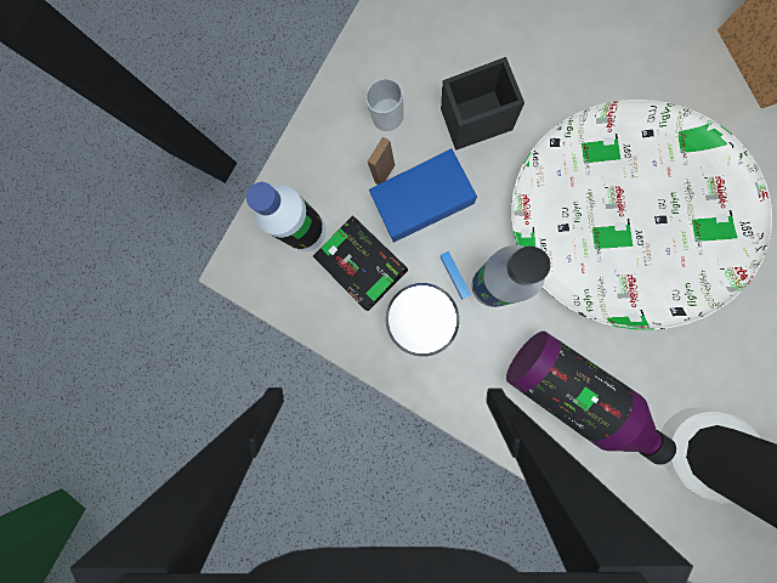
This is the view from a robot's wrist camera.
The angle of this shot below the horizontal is 81 degrees.
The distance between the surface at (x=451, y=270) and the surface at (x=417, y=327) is 8cm.
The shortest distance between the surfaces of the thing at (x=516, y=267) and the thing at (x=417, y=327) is 3cm.
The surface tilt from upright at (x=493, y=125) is 0 degrees.
